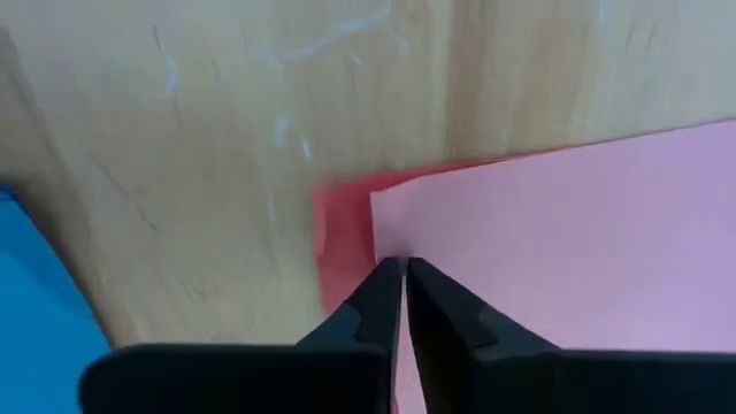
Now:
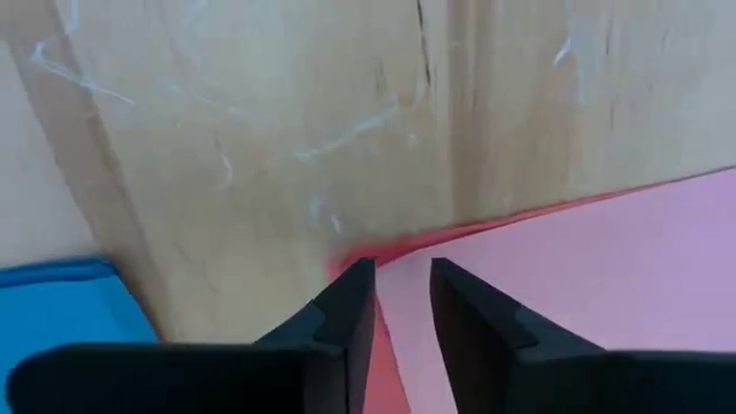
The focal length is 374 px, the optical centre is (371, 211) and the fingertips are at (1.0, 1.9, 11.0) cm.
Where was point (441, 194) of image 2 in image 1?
[432, 119]
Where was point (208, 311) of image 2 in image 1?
[144, 251]
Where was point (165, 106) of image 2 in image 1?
out of view
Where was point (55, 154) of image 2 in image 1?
out of view
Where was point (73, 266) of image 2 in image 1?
out of view
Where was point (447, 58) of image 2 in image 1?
out of view
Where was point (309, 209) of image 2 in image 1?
[275, 131]
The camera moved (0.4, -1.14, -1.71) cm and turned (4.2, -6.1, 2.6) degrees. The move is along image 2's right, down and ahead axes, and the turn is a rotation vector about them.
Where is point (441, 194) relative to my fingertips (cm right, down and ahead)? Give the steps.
In image 1: (432, 119)
Lens distortion: small
Without the rotation = (432, 119) rotated by (-4.2, 6.1, -2.6) degrees = (469, 142)
Parallax in y = 142 - 194 = -52 px
Pixels from centre = 142 - 211 = -69 px
Depth = (focal length * move down - pixels from centre * move ahead) / parallax = (374 * (-1.14) - (-69) * (-1.71)) / (-52) = (-426.36 - 117.99) / (-52) = -544.35 / (-52) = 10.5 cm
Right of the camera = (x - centre x) * depth / focal length = (441 - 371) * 10.5 / 374 = 2.0 cm
Down from the camera = (y - centre y) * depth / focal length = (194 - 211) * 10.5 / 374 = -0.5 cm
Offset = (right, down, depth) - fingertips = (2.0, -0.5, 10.5) - (1.0, 1.9, 11.0) = (1.0, -2.4, -0.5) cm
Between the fingers? no
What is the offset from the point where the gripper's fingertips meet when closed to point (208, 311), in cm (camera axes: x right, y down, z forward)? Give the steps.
In image 1: (144, 251)
Lens distortion: small
Without the rotation = (144, 251) rotated by (-4.2, 6.1, -2.6) degrees = (196, 285)
Parallax in y = 285 - 311 = -26 px
Pixels from centre = 285 - 211 = 74 px
Depth = (focal length * move down - pixels from centre * move ahead) / parallax = (374 * (-1.14) - 74 * (-1.71)) / (-26) = (-426.36 - (-126.54)) / (-26) = -299.82 / (-26) = 11.5 cm
Right of the camera = (x - centre x) * depth / focal length = (208 - 371) * 11.5 / 374 = -5.0 cm
Down from the camera = (y - centre y) * depth / focal length = (311 - 211) * 11.5 / 374 = 3.1 cm
Offset = (right, down, depth) - fingertips = (-5.0, 3.1, 11.5) - (1.0, 1.9, 11.0) = (-6.0, 1.2, 0.5) cm
Between the fingers? no
